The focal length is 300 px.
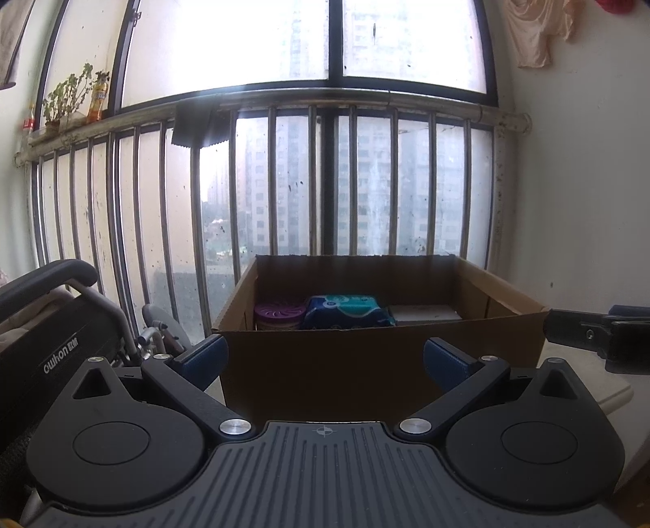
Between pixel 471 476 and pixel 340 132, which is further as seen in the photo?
pixel 340 132

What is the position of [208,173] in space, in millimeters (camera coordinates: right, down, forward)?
(-393, -304, 875)

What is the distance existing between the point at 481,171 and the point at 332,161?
52.5 centimetres

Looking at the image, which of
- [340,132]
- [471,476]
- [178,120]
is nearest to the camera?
[471,476]

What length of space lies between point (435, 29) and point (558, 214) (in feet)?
2.622

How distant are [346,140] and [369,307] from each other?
69.0 cm

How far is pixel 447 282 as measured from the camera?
0.454m

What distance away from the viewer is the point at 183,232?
907mm

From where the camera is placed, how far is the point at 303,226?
94.8cm

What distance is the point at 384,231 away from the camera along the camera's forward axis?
0.973 meters

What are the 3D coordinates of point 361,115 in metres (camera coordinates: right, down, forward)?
(0.082, -0.478, 0.862)

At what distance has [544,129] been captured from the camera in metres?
0.773

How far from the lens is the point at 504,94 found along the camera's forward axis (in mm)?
902

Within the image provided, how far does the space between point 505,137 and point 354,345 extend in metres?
1.066

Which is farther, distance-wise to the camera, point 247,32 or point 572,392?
point 247,32

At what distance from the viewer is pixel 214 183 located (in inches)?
34.83

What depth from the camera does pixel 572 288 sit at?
28.60 inches

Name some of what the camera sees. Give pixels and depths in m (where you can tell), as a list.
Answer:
- blue-green wipes pack [349,311]: 0.381 m
- black wheelchair [61,337]
- white flat box [424,314]: 0.424 m
- purple round container [280,317]: 0.370 m
- open cardboard box [381,366]: 0.212 m
